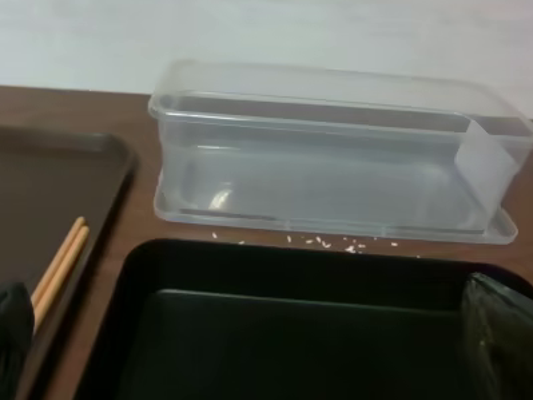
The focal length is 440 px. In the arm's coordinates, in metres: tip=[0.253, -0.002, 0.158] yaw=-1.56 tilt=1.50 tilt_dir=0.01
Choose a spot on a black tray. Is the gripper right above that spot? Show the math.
Black tray: pixel (242, 321)
Where the gripper would land: below the picture
Gap right in the picture ≈ 0.009 m
Gap up in the picture ≈ 0.137 m
Picture right, in the arm's axes = (cos(yaw), sin(yaw)) = (cos(-1.56), sin(-1.56)) = (0.011, -1.000)
Picture up, in the arm's axes = (-sin(yaw), cos(yaw)) = (1.000, 0.011)
Move = gap right × picture right + gap up × picture up = 0.009 × (0.011, -1.000) + 0.137 × (1.000, 0.011) = (0.137, -0.007) m
New position = tip + move = (0.253, -0.002) + (0.137, -0.007) = (0.390, -0.009) m
Length of the move = √(0.137² + (-0.007)²) = 0.137 m
Lined up (within 0.02 m)? 0.137 ≥ 0.02, so no
